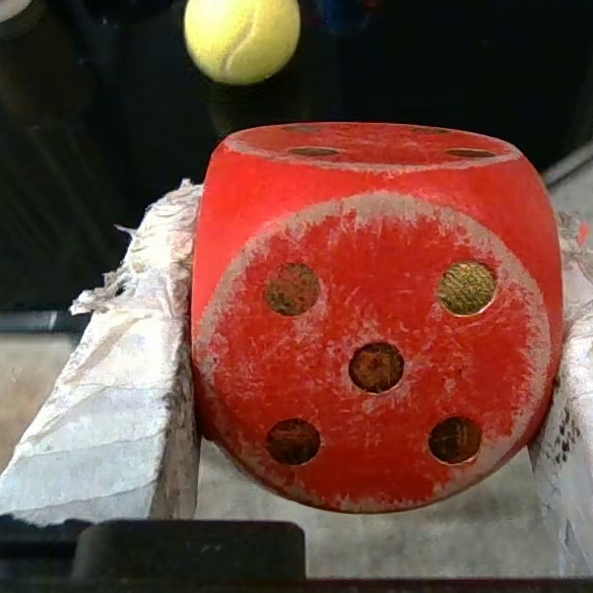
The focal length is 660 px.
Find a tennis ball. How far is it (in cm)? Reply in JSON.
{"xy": [241, 10], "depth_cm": 34.6}
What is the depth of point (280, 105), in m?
0.385
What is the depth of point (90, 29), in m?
0.441
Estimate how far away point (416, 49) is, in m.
0.400
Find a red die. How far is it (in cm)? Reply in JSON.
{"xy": [376, 315], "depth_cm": 9.1}
